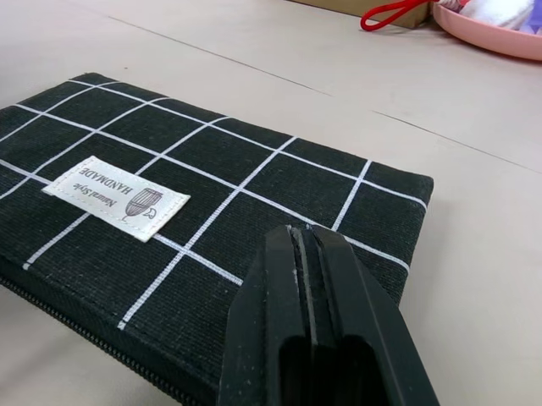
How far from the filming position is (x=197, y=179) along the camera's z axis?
0.141m

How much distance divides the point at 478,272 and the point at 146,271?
124mm

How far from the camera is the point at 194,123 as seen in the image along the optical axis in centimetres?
17.3

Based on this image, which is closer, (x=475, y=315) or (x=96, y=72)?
(x=475, y=315)

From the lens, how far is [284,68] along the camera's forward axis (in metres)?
0.270

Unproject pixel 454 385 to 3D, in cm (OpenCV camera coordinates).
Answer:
(5.5, 5.4, 9.8)

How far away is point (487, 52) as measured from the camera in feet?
1.082

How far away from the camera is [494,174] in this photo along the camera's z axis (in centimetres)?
18.0

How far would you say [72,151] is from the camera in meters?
0.151

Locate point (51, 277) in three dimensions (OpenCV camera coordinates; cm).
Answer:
(-6.8, 2.3, 10.4)

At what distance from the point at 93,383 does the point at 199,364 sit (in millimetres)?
38

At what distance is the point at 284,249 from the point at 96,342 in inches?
2.60

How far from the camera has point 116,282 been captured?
0.102 meters

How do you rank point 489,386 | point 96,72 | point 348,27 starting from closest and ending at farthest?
point 489,386
point 96,72
point 348,27

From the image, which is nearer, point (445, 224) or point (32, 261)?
point (32, 261)

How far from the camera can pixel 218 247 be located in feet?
0.380

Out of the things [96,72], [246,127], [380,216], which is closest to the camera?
[380,216]

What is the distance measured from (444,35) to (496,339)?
1.192ft

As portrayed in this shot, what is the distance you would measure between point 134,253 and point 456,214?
0.140m

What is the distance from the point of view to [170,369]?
0.087m

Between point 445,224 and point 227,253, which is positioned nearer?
point 227,253

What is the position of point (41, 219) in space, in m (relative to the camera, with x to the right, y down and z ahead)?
(-0.083, 0.006, 0.121)

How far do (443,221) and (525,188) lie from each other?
0.196ft
